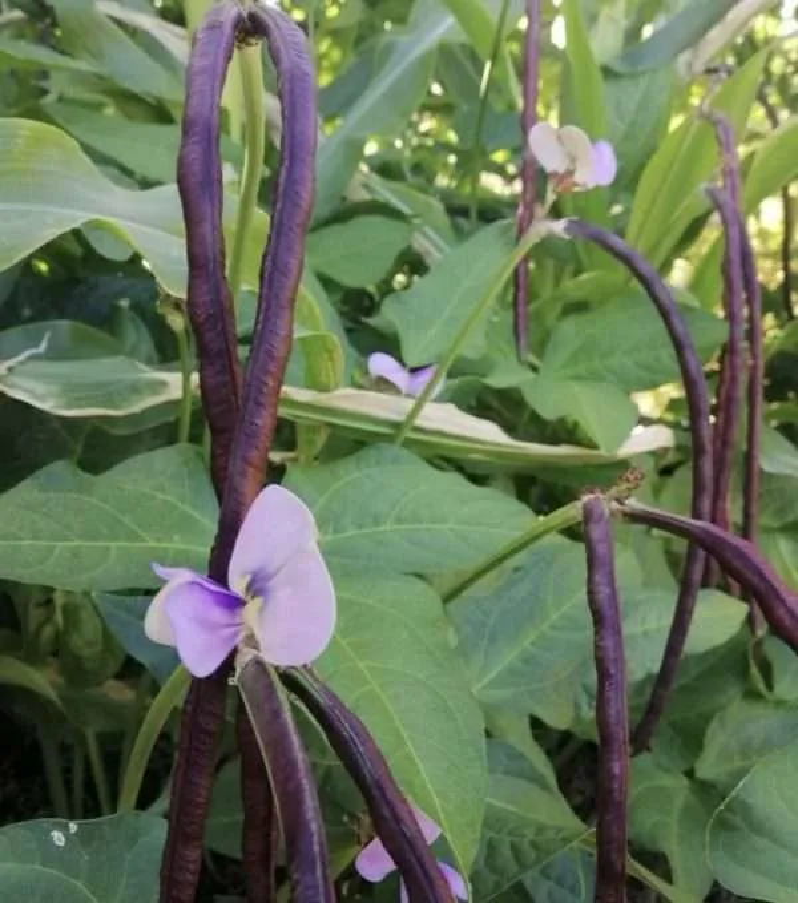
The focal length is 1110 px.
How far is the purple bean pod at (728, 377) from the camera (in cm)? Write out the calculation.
Endpoints: (728, 193), (728, 529)
True size ≈ 13.8 cm
Size in pixels = 529 − 193 = 336 px
Distance from the camera = focal length × true size / size in pixels = 1110 × 13.8 / 336 = 45.6 cm
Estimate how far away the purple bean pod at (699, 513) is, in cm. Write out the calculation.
Endpoints: (579, 218), (646, 747)
True size ≈ 19.4 cm
Size in pixels = √((646 − 579)² + (747 − 218)²) = 533 px
Distance from the camera = focal length × true size / size in pixels = 1110 × 19.4 / 533 = 40.4 cm
